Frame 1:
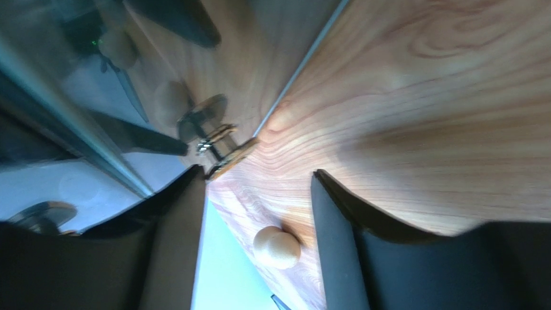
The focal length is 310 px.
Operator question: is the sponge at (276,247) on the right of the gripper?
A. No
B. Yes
B
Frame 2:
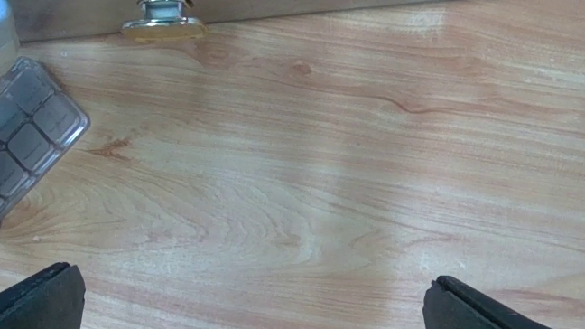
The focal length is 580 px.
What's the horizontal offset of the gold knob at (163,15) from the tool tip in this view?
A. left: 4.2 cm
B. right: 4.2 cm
A
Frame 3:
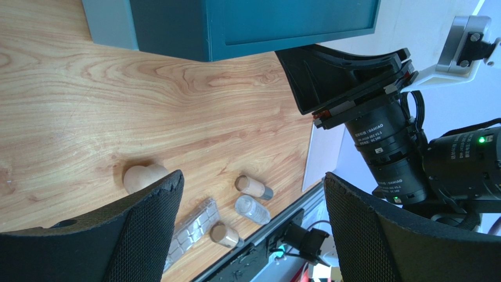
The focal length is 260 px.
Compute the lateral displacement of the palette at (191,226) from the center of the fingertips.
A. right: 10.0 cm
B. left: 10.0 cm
B
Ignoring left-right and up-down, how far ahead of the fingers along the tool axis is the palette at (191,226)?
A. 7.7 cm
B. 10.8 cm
A
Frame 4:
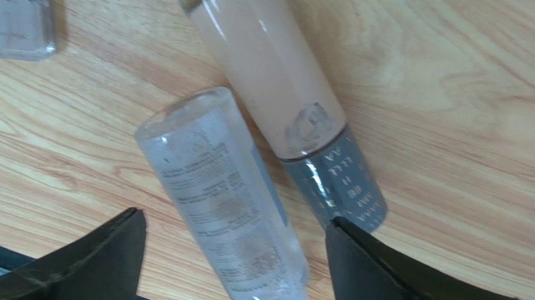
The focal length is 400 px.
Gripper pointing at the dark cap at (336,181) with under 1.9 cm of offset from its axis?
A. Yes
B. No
B
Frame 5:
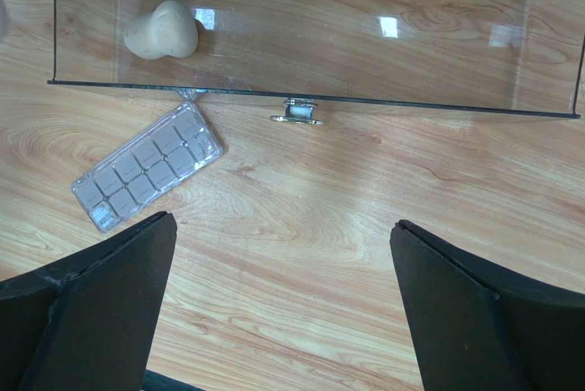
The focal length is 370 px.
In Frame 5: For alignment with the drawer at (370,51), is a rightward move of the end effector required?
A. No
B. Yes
B
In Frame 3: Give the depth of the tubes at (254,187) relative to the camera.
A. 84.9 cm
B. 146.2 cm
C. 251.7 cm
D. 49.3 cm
D
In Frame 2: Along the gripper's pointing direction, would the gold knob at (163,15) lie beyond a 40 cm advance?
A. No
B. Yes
A
